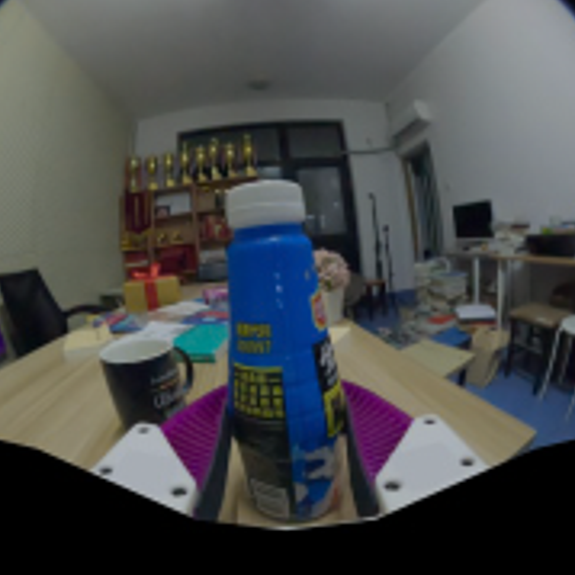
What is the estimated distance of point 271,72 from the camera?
264.4cm

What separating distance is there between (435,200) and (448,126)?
1128 millimetres

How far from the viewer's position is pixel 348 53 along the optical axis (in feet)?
7.465

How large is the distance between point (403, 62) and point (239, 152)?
2.531 metres

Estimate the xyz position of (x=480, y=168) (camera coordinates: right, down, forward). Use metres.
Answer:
(1.870, -1.123, 2.042)

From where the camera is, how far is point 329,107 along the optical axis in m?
3.529

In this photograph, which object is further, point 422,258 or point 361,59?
point 422,258

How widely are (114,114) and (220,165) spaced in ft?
5.456

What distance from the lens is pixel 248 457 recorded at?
11.5 centimetres

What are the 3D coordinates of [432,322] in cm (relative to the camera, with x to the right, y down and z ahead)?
(108.8, 27.6, 190.9)

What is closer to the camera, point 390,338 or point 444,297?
point 444,297

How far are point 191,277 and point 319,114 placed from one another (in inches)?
116.06

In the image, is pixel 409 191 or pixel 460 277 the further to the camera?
pixel 409 191

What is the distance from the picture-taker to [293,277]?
0.111m

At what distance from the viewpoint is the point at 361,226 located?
3839mm

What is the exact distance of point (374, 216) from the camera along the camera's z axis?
12.512ft

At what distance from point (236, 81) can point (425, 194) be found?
3007 millimetres

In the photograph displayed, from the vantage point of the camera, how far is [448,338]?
1613 mm

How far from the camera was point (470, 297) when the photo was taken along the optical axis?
2.259m

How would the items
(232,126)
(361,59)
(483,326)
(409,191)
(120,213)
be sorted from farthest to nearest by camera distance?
(409,191)
(232,126)
(120,213)
(361,59)
(483,326)

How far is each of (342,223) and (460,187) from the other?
1.774 metres

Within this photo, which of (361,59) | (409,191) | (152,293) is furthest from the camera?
(409,191)

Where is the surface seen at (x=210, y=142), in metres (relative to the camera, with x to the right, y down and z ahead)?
(-1.069, -1.983, 3.405)
